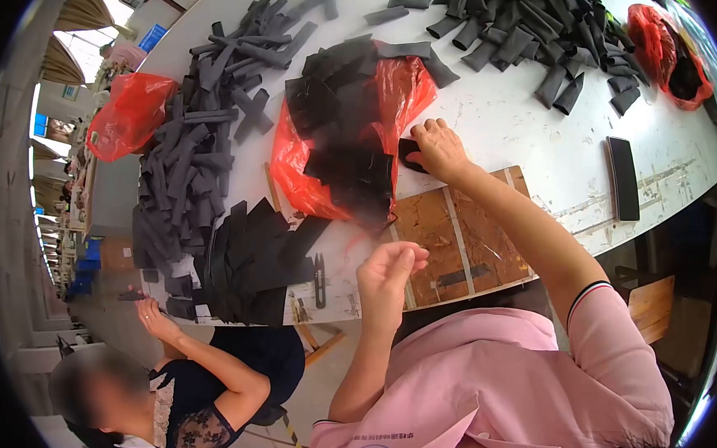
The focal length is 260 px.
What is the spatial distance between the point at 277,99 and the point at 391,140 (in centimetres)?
34.1

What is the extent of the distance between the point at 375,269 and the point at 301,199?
195 mm

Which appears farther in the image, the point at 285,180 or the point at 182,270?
the point at 182,270

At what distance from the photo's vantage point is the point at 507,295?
391 mm

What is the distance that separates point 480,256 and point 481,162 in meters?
0.156

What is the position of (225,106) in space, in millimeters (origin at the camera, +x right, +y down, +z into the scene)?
(-368, -320, 576)

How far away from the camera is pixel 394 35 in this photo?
1.417ft

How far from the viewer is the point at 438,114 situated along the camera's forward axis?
0.405 m

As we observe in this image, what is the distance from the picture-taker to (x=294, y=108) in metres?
0.488

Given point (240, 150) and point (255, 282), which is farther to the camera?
point (240, 150)

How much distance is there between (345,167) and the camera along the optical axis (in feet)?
1.402

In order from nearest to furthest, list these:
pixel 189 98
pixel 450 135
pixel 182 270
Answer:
pixel 450 135, pixel 189 98, pixel 182 270

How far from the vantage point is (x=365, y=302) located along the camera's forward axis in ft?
0.895

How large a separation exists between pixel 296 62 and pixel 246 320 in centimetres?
60.9

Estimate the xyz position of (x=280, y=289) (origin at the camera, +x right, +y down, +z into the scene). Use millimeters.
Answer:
(-156, 131, 480)

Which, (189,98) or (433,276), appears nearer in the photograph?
(433,276)

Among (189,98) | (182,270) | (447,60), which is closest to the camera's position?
(447,60)

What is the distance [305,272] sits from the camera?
46.8cm

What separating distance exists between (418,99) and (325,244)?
307 mm

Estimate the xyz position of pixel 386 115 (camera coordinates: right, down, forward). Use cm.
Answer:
(4.5, -17.5, 38.2)

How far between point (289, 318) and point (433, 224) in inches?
13.12

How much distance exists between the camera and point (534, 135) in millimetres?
345

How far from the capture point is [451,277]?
37.4 cm
